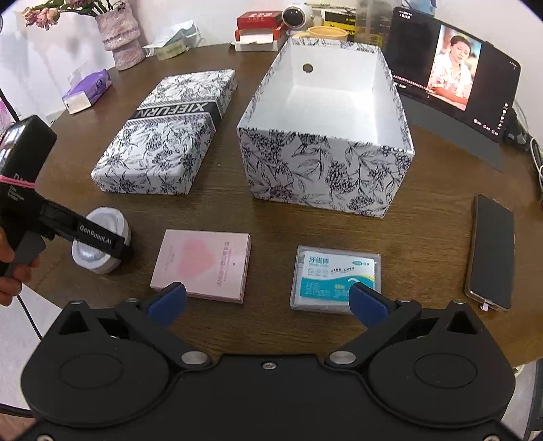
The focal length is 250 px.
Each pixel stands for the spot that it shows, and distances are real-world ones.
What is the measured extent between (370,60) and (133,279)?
1.554 feet

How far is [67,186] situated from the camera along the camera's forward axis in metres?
0.349

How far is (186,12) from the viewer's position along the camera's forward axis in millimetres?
542

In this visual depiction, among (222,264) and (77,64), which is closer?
(222,264)

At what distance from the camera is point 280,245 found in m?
0.258

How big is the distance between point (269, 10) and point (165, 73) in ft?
1.125

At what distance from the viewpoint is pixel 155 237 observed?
27.5 cm

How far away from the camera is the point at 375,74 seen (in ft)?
1.138

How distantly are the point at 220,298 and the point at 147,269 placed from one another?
0.322 ft

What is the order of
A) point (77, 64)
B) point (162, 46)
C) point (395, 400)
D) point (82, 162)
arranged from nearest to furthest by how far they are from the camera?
point (395, 400) < point (82, 162) < point (162, 46) < point (77, 64)

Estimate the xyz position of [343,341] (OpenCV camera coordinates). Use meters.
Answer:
(0.069, 0.107, 0.203)

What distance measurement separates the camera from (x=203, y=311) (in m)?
0.228

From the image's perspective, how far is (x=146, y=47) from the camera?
0.585 meters

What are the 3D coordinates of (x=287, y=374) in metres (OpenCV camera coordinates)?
(0.005, 0.035, 0.050)

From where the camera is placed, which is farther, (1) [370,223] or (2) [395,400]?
(1) [370,223]

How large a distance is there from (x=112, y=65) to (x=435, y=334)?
1117 mm

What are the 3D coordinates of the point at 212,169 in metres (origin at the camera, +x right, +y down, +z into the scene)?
(-0.072, -0.070, 0.323)

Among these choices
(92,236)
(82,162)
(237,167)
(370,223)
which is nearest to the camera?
(92,236)

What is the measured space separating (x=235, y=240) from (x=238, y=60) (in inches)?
19.70

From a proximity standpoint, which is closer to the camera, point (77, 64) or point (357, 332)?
point (357, 332)

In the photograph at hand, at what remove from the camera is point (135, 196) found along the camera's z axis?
31.3 cm

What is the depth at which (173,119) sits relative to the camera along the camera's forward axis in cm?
33.8

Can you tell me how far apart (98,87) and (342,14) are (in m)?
0.672
